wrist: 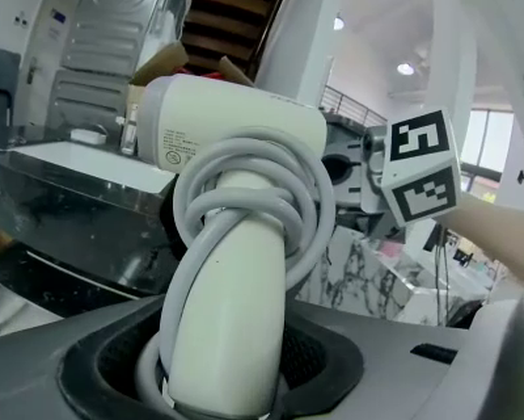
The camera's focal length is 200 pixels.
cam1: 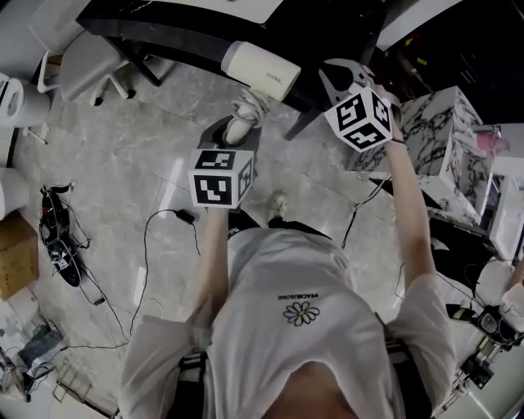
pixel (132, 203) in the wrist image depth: 0.251 m
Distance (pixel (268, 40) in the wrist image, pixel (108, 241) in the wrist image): 2.476 m
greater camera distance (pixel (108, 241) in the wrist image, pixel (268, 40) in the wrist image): pixel (268, 40) in the wrist image
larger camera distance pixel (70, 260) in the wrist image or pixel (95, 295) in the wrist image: pixel (95, 295) in the wrist image
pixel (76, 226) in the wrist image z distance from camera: 0.221 m
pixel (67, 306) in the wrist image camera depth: 0.413 m
